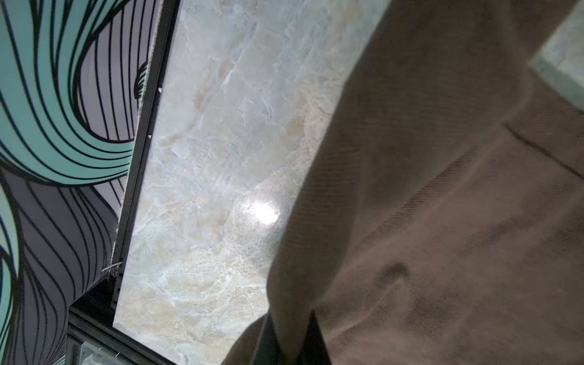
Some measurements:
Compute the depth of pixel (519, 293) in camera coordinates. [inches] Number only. 5.4
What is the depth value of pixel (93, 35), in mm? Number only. 152
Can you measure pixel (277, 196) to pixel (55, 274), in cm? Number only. 28.1
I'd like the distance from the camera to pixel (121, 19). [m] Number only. 0.162
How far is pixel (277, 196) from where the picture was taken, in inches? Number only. 6.7
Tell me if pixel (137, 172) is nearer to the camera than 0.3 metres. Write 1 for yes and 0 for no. 1
